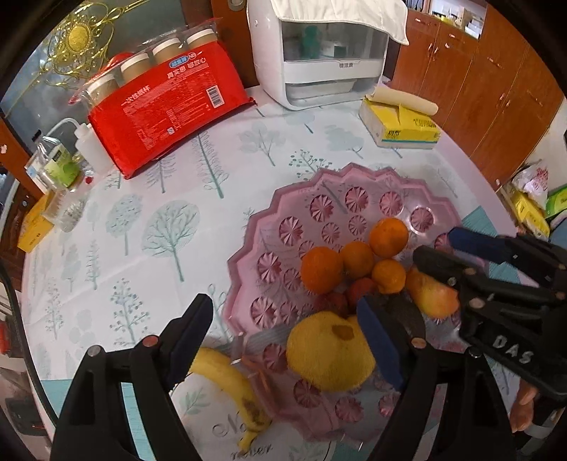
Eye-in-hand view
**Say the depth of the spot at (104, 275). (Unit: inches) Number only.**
9.8

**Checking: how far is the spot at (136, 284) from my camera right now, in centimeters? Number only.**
24.4

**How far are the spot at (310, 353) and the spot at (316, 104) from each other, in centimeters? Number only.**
43.1

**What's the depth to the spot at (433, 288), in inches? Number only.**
6.2

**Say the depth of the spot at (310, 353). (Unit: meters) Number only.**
0.137

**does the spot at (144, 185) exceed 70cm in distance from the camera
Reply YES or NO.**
NO.

